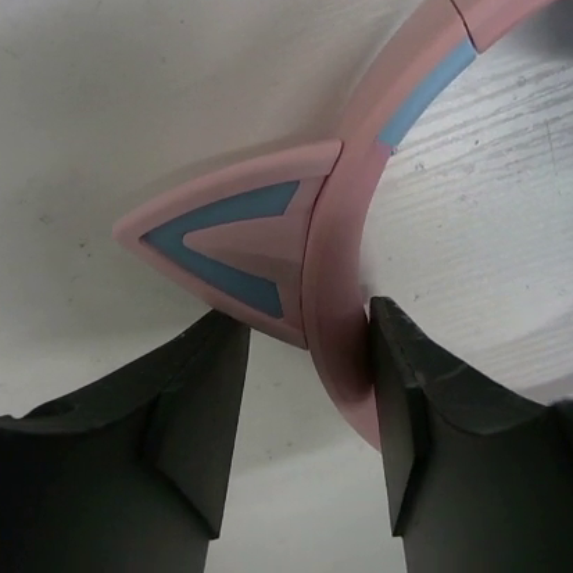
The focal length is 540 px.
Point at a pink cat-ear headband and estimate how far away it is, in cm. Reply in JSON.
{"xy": [261, 236], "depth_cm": 11.8}
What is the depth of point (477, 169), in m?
0.143
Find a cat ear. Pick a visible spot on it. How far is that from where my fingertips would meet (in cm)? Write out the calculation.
Where the fingertips would meet: pixel (316, 307), depth ≈ 14.9 cm
Cat ear: pixel (225, 233), depth ≈ 11.8 cm
Ahead = object depth - fingertip depth = 11.8 - 14.9 = -3.1 cm
Right of the fingertips ≈ -1.9 cm
Down from the fingertips ≈ -1.9 cm
Total distance = √(ahead² + right² + down²) = √((-3.1)² + (-1.9)² + (-1.9)²) = 4.1 cm
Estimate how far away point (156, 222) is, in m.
0.118
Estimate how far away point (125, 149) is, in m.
0.128
